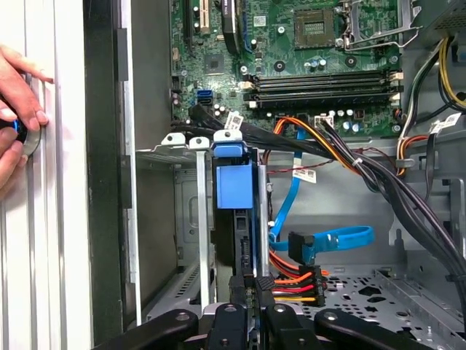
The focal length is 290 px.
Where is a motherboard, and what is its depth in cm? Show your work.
Location: (263, 61)
Endpoints: (172, 68), (400, 68)
Size in the image = 400 - 172 = 228 px
True size ≈ 24.4 cm
Depth = focal length * true size / size in the image = 290 * 24.4 / 228 = 31.0 cm
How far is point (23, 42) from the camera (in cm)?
36.5
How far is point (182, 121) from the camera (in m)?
0.319
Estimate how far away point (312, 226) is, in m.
0.328
